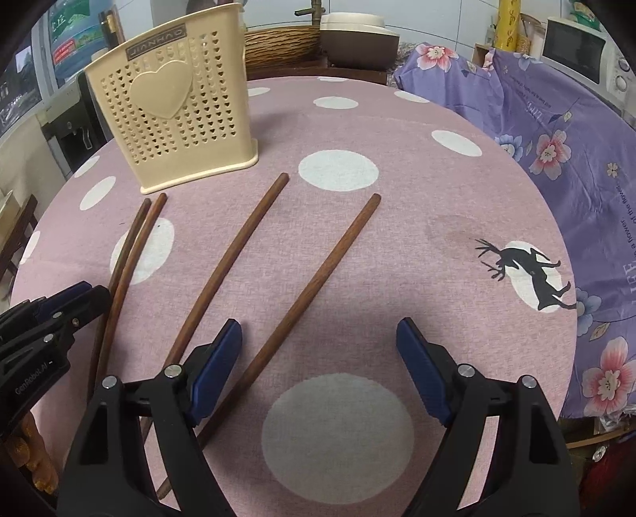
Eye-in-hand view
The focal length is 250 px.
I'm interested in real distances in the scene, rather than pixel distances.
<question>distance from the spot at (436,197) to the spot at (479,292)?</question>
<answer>about 9.1 centimetres</answer>
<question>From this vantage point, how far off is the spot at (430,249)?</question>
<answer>about 15.1 centimetres</answer>
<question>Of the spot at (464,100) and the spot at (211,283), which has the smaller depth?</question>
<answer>the spot at (211,283)</answer>
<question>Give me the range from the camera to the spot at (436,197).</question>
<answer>about 18.5 centimetres</answer>
